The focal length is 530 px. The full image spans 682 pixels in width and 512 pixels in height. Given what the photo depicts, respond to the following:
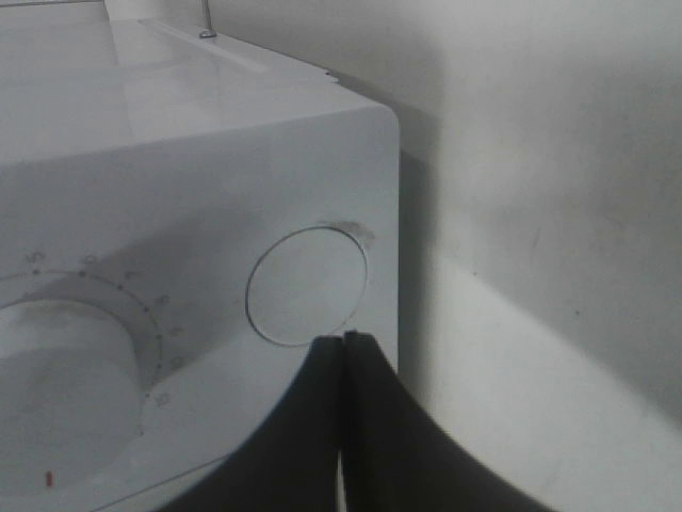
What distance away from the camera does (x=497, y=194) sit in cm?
13.3

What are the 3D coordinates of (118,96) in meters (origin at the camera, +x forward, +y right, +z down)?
(0.145, -0.060, -0.038)

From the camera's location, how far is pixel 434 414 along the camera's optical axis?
0.618 ft

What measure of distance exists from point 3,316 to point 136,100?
0.063 metres

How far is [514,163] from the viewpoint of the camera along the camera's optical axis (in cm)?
12.6

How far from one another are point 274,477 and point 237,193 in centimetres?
6.8

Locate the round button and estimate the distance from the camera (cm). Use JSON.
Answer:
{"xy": [307, 283], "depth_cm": 13.7}

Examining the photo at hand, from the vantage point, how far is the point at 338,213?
0.134 meters

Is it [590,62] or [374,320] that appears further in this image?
[374,320]

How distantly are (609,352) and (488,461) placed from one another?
0.225 feet

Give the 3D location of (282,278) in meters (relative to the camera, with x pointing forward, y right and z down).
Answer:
(0.134, -0.015, 0.011)

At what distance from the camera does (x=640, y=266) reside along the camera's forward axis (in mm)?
101

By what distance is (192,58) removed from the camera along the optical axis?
0.199 m

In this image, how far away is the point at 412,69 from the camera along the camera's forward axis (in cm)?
15.3

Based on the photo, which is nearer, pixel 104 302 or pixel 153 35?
pixel 104 302

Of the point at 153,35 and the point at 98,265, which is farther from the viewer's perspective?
the point at 153,35

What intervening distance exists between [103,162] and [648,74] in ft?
0.330

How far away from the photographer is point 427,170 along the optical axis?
6.21 inches
